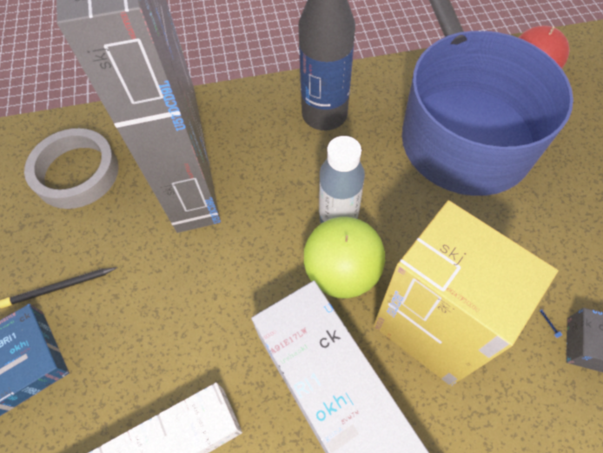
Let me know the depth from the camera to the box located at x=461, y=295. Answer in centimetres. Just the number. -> 33.1
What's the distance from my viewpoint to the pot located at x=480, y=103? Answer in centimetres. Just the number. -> 61.5
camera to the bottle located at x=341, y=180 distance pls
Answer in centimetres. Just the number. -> 44.9
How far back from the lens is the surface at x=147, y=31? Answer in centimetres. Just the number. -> 31.0
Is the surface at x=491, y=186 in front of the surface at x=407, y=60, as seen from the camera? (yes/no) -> yes
